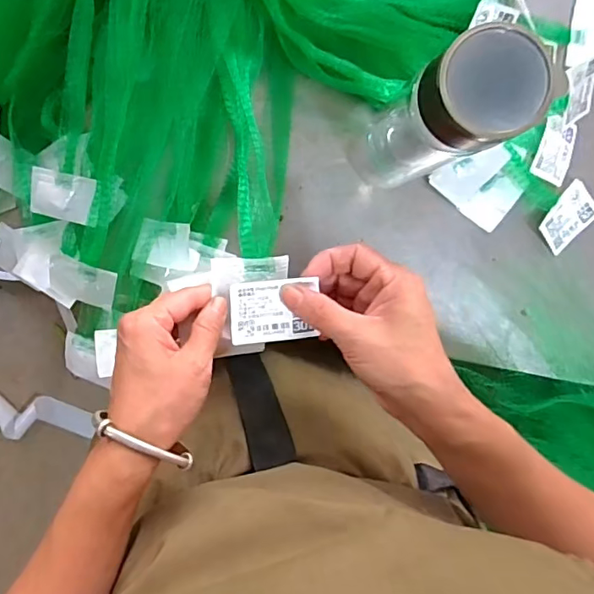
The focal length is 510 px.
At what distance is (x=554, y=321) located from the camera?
52.0cm

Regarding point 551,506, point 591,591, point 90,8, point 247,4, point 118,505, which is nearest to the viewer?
point 591,591

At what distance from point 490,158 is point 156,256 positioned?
0.311 m

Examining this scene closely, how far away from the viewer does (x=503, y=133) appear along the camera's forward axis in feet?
0.975

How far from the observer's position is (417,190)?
0.482 meters

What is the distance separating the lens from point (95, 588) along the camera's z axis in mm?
283

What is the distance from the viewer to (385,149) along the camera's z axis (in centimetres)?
47.3

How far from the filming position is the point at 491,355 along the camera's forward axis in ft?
1.688

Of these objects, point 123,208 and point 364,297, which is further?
point 123,208

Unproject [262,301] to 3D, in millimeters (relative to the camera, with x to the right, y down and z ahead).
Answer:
(-24, 1, 328)

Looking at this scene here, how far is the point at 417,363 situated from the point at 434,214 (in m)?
0.226

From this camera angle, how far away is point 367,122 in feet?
1.556

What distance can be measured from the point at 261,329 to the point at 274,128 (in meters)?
0.216

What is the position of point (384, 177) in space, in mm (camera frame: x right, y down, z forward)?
(77, -113, 477)

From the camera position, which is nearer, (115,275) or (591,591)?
(591,591)

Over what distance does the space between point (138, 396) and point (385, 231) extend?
0.953 ft

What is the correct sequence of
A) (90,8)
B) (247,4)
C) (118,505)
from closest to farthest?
(118,505)
(90,8)
(247,4)

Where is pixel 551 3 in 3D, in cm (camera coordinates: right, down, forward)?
(23.5, -28.0, 49.8)

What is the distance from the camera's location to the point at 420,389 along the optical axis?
30.4 cm

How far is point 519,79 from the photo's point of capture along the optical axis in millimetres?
291

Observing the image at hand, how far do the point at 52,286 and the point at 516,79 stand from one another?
380mm

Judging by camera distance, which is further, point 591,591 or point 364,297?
point 364,297

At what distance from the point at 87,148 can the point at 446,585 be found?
371mm
